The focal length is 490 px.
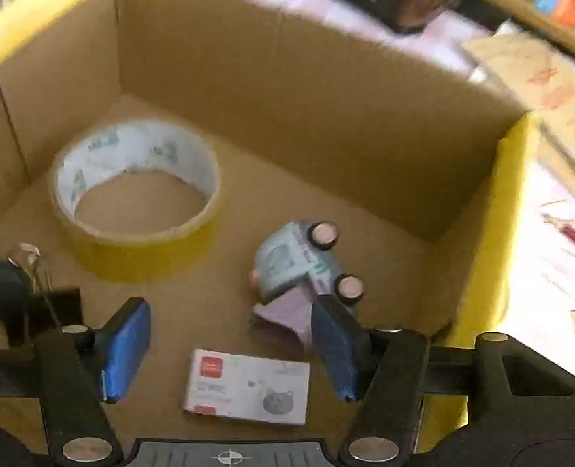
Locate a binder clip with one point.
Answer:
(35, 281)

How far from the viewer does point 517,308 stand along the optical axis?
0.286 m

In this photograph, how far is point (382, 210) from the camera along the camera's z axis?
0.290 meters

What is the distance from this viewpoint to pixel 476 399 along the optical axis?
7.5 centimetres

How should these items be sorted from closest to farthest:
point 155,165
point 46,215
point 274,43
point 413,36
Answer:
point 274,43
point 46,215
point 155,165
point 413,36

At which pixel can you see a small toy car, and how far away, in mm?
(296, 259), 231 mm

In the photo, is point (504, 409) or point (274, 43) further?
point (274, 43)

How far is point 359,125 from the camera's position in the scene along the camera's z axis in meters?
0.250

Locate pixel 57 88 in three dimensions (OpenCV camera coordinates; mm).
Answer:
(-131, -82, 248)

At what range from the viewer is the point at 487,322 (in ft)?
0.467

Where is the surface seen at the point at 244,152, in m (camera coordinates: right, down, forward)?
(-0.027, -0.051, 0.306)

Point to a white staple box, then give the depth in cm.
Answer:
(247, 388), 21.8 cm

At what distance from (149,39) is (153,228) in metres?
0.114

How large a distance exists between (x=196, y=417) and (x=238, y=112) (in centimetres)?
17.2

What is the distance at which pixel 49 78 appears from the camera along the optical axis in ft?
0.775

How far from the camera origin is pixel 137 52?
27.9 cm

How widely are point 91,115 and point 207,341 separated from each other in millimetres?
168

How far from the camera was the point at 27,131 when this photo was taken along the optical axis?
0.241m

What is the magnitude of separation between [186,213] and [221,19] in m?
0.111

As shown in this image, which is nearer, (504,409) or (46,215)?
(504,409)
